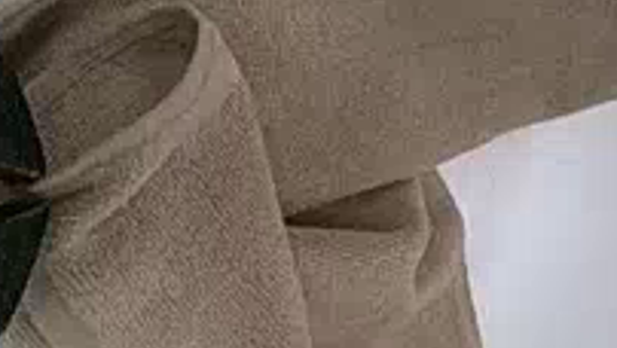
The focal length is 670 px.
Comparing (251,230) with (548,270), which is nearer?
(251,230)

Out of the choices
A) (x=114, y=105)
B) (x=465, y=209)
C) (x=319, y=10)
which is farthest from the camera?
(x=465, y=209)

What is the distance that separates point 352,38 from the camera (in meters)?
0.28

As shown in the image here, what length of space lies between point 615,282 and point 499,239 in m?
0.13

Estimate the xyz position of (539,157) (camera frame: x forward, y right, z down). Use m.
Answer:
(0.423, 0.143, -0.010)

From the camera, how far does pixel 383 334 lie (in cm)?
31.4

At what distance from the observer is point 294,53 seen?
0.887 feet

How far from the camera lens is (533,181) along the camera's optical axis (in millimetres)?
419

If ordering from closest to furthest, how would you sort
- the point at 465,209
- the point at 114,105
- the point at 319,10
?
the point at 114,105, the point at 319,10, the point at 465,209

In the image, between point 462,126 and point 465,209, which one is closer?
point 462,126

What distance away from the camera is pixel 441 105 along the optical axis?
0.948 ft

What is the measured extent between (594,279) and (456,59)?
0.822 feet

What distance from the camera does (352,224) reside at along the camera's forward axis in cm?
30.1

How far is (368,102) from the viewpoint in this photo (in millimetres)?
283

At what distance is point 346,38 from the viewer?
0.903ft

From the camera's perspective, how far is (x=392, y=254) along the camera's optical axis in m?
0.29

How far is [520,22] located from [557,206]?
0.635 ft

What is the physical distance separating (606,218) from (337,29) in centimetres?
28.8

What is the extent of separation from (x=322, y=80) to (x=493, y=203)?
16.7cm

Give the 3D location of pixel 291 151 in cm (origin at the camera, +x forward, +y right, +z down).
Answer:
(28.0, -0.8, -1.0)

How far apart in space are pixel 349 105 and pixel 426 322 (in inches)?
4.81

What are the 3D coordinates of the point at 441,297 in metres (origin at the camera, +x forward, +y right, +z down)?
(0.333, 0.066, 0.062)
